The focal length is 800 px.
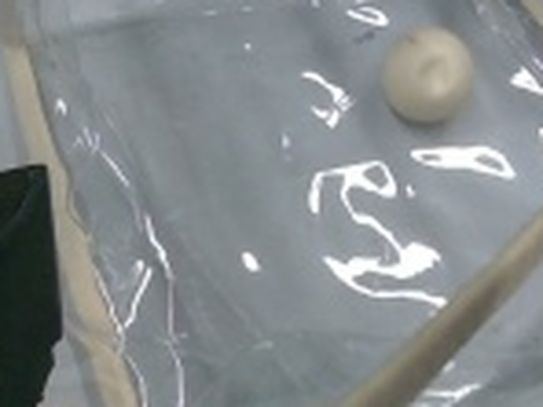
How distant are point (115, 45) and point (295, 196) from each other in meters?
0.107

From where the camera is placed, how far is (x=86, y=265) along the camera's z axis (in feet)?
0.969

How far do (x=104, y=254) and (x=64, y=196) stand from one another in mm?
28

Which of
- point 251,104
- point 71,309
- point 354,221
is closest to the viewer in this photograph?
point 71,309

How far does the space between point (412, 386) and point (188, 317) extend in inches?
7.39

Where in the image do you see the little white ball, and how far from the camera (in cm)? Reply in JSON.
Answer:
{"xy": [427, 71], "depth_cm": 35.3}

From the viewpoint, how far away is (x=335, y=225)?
0.321 m

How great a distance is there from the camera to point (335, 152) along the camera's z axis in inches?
13.27

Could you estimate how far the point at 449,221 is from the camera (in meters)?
0.325

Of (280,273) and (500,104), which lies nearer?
(280,273)

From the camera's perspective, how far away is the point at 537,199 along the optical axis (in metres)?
0.333

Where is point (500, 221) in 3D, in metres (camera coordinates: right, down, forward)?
(0.095, 0.007, 0.327)

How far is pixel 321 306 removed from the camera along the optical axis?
305 millimetres

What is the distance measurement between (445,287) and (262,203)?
80mm

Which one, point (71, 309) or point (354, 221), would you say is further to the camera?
point (354, 221)

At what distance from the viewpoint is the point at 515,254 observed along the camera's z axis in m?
0.125

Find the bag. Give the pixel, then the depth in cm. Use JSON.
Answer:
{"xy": [343, 273], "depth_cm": 31.2}

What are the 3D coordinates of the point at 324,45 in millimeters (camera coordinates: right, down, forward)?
(25, -73, 364)

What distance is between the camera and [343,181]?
33.1 cm
